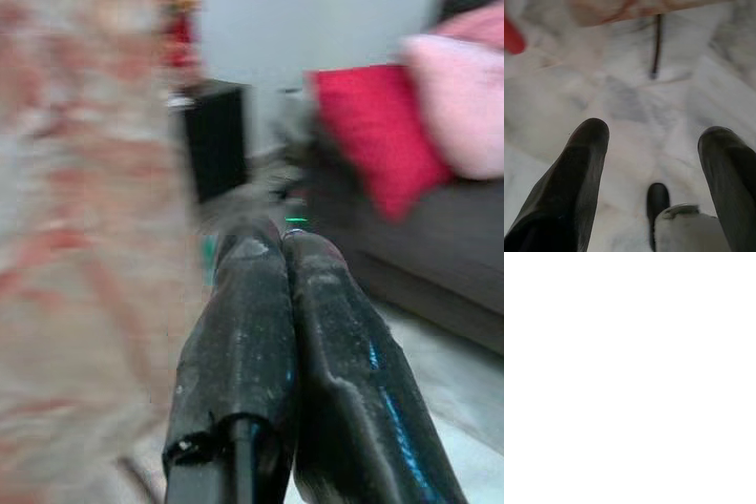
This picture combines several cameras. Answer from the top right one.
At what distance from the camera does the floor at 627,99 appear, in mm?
707 millimetres
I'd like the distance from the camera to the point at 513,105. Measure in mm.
761 millimetres
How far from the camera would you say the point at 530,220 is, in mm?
87 millimetres
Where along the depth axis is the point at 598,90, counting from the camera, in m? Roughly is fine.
0.73 metres
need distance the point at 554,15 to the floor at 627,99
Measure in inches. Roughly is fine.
18 inches
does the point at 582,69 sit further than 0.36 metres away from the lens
yes
